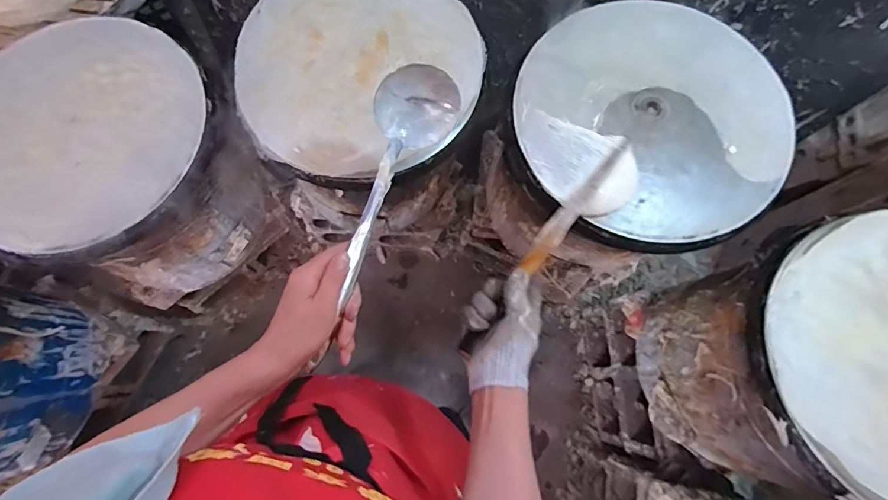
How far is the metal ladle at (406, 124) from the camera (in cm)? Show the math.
Opposite edges: (461, 94), (337, 302)
Actual size ~ 26.3 cm
Size in the image = sqrt((461 - 337)**2 + (302 - 94)**2) = 242 px
Focal length ~ 460 px
Depth = focal length * actual size / size in the image = 460 * 26.3 / 242 = 50.0 cm
